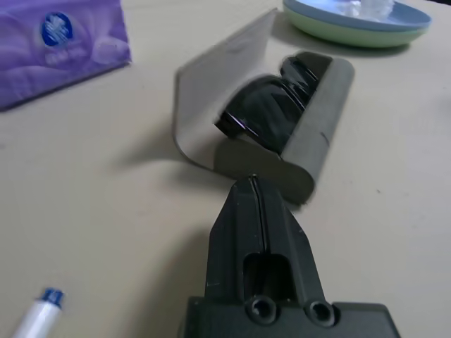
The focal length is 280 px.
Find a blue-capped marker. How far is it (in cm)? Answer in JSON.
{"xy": [39, 320], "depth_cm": 9.8}
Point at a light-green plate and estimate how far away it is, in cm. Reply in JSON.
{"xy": [353, 36], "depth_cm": 30.9}
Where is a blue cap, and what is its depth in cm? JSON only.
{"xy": [53, 296], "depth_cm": 10.4}
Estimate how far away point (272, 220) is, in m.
0.090
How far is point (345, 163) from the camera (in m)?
0.180
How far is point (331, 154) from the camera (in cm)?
18.5
